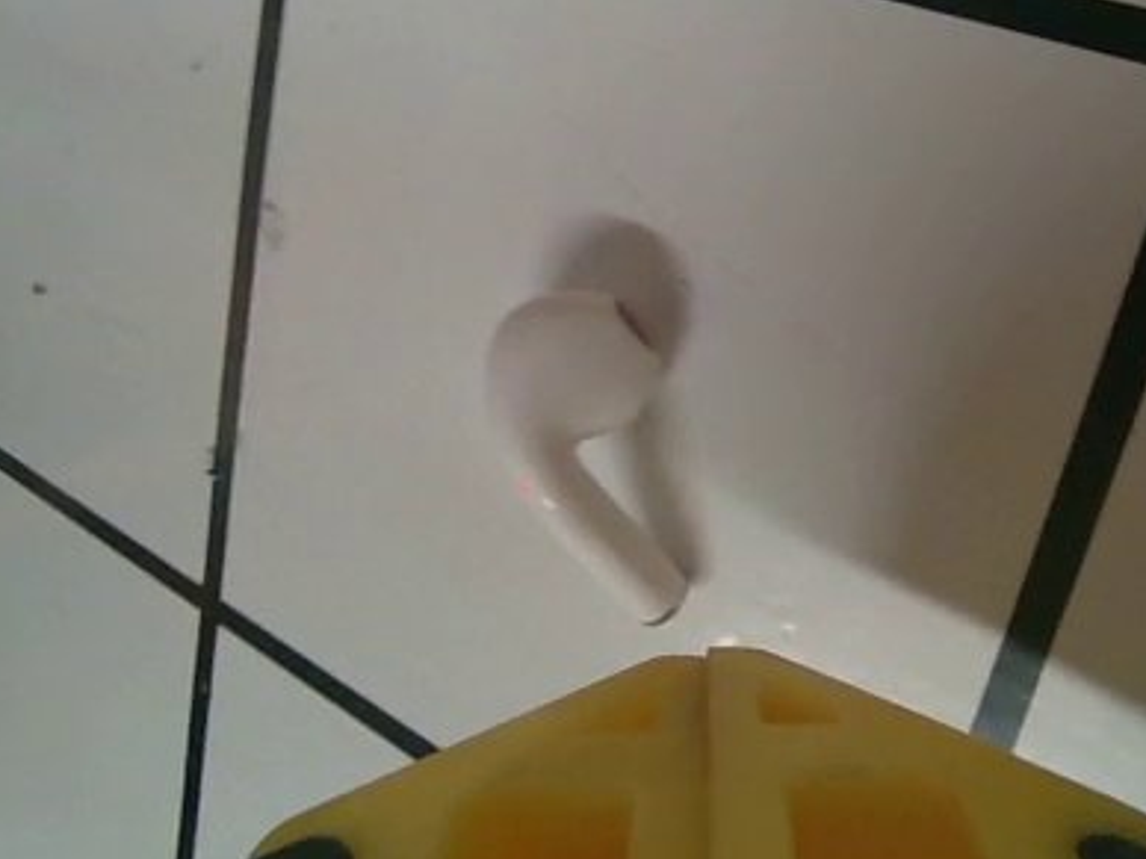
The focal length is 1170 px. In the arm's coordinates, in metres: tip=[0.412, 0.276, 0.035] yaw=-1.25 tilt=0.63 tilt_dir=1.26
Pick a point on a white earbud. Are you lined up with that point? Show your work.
White earbud: pixel (571, 370)
Going straight down, the gripper lands at: (813, 630)
Gap right in the image: about -0.020 m
Gap up in the image: about 0.026 m
Image right, in the arm's axes = (cos(yaw), sin(yaw)) = (cos(-1.25), sin(-1.25)) = (0.315, -0.949)
Image up, in the arm's axes = (-sin(yaw), cos(yaw)) = (0.949, 0.315)
Move = gap right * image right + gap up * image up = -0.020 * (0.315, -0.949) + 0.026 * (0.949, 0.315) = (0.018, 0.027) m
Goal = tip + move = (0.412, 0.276) + (0.018, 0.027) = (0.430, 0.303) m
Distance to move = sqrt(0.018^2 + 0.027^2) = 0.032 m
Lined up (within 0.02 m)? 0.032 >= 0.02, so no
